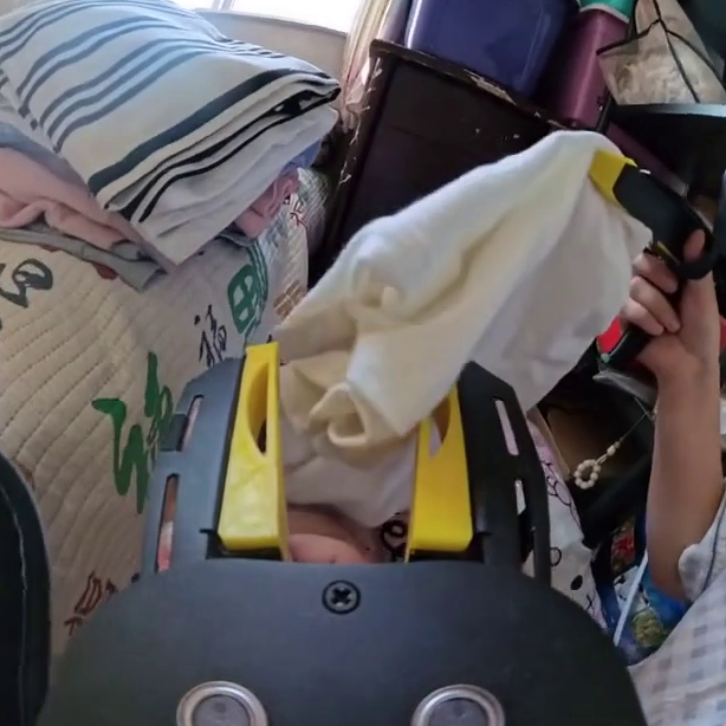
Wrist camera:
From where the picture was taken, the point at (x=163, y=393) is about 9.0 inches away.
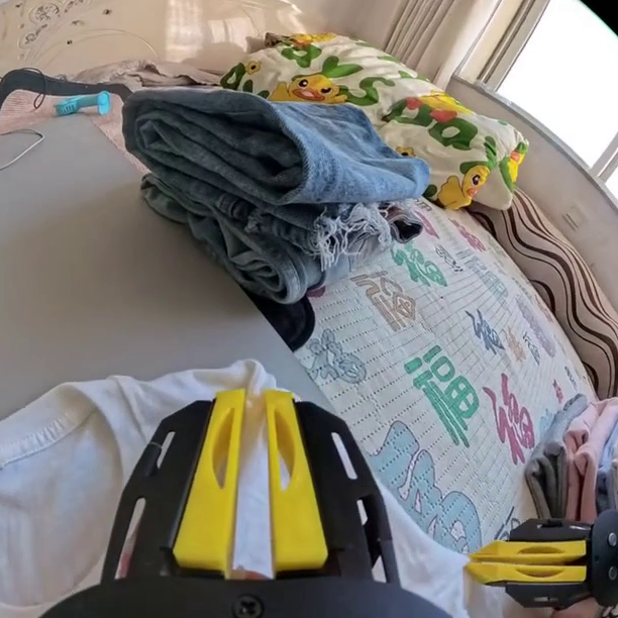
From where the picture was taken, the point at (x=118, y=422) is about 5.3 inches away.
